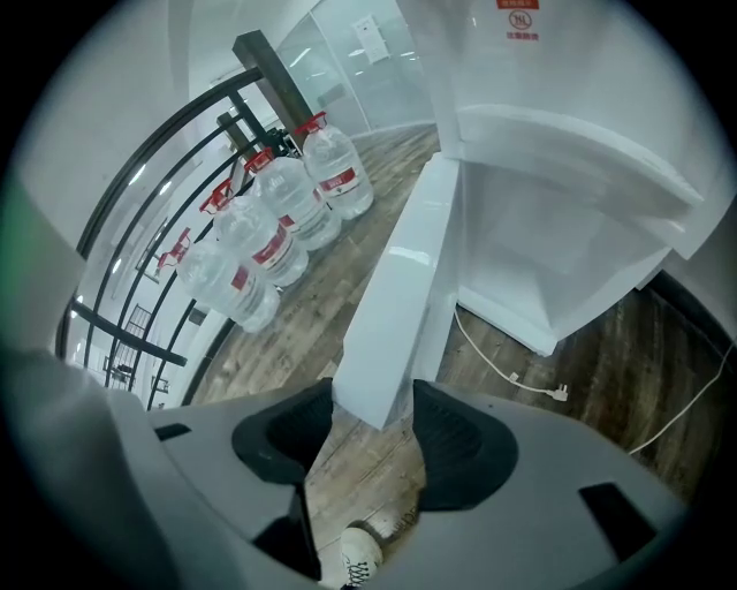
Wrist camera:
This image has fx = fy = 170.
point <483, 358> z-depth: 0.379 m
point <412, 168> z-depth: 1.036 m
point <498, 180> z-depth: 0.140 m
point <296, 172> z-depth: 0.630 m
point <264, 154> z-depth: 0.527 m
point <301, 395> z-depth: 0.075 m
